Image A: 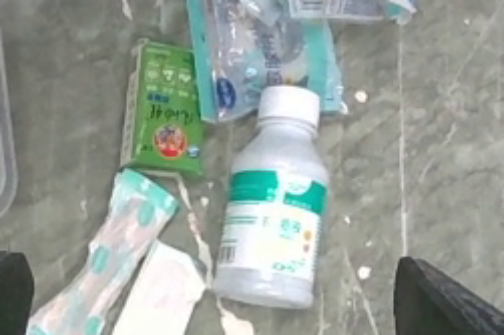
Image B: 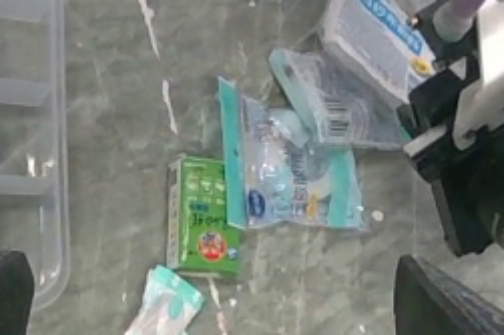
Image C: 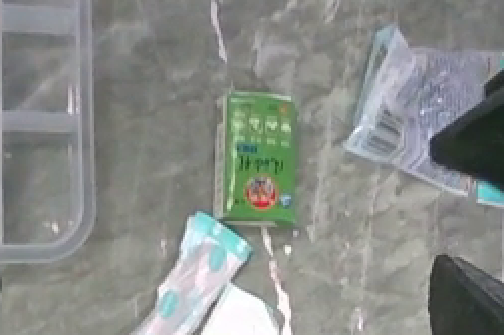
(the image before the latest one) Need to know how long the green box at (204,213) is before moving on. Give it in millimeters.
57 millimeters, roughly.
